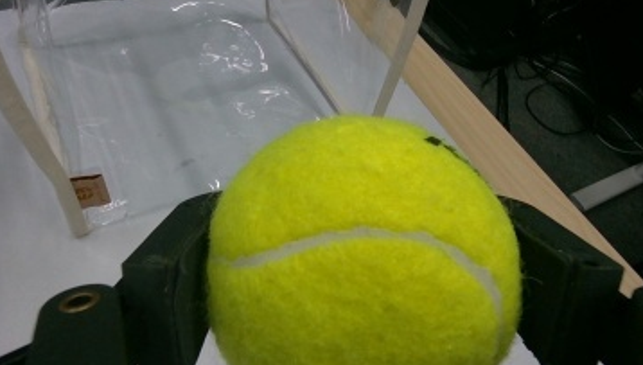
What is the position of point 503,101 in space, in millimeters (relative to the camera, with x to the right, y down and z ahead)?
(689, -305, 1485)

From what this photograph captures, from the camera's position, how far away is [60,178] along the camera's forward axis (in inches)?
8.73

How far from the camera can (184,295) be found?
70mm

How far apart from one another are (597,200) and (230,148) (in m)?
1.336

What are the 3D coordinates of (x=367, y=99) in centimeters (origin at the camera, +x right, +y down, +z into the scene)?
(4.7, -8.5, 40.5)

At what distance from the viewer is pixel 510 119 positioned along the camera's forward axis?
1445mm

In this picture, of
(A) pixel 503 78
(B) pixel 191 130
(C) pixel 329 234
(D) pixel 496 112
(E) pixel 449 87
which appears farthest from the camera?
(A) pixel 503 78

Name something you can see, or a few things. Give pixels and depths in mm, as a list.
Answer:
- yellow tennis ball [361, 270]: 59 mm

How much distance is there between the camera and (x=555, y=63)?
5.530 feet

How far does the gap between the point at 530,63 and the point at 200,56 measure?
1650 mm

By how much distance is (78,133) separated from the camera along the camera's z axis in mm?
318

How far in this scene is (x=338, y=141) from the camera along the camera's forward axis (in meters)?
0.071

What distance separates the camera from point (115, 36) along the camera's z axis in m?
0.387

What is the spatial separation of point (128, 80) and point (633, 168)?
63.90 inches

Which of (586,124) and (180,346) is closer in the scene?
(180,346)

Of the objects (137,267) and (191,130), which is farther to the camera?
(191,130)

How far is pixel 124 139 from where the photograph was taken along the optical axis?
12.71 inches
